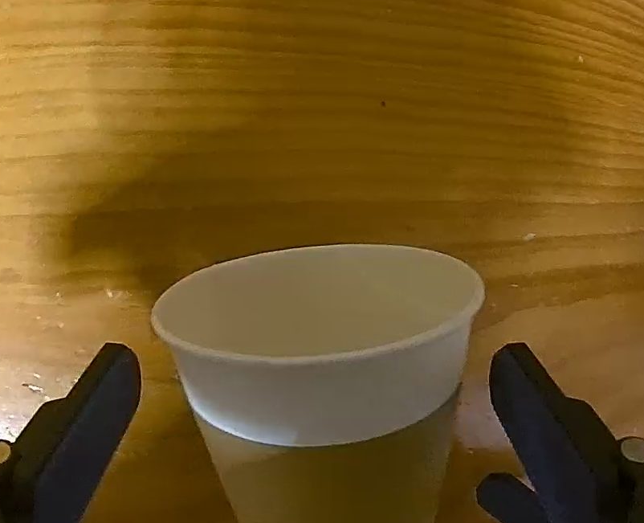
the spot at (218, 234) or the spot at (592, 10) farther away - the spot at (592, 10)
the spot at (495, 249) distance from lens - 16.8 centimeters
camera-to-spot at (190, 177) distance - 13.2 centimeters
depth reading for the spot at (540, 357) - 18.2 centimeters
